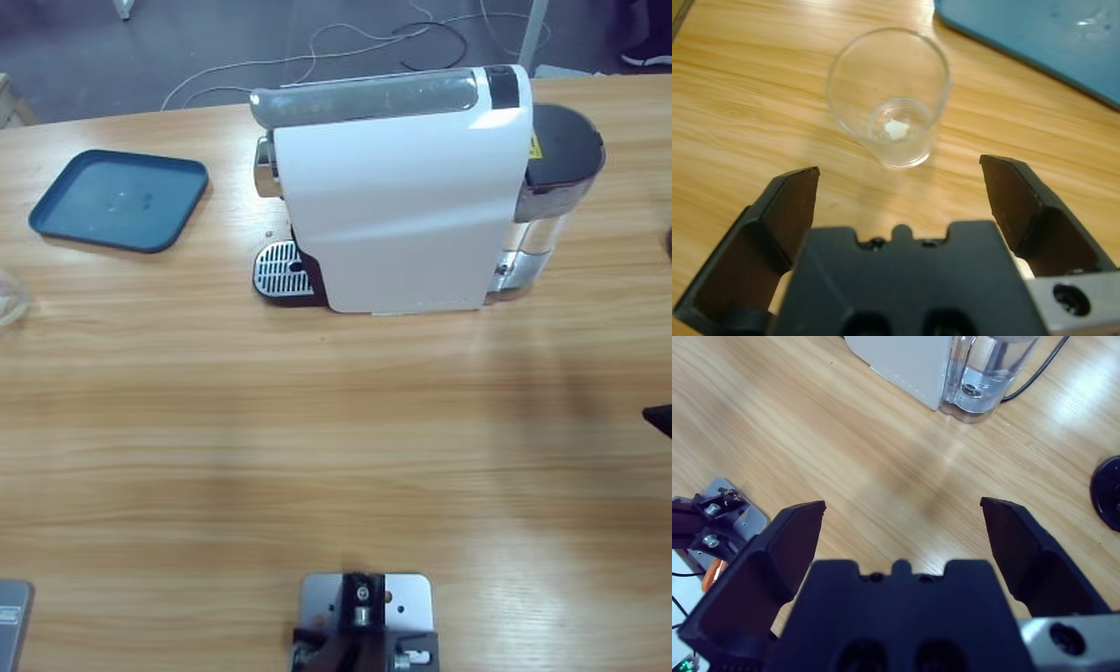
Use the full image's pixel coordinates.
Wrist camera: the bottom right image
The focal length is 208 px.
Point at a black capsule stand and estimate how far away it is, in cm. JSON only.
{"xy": [1110, 490], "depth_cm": 26.5}
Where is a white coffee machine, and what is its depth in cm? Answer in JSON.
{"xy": [909, 361], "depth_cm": 25.0}
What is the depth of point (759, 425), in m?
0.317
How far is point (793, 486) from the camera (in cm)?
30.1
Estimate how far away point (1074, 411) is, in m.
0.292
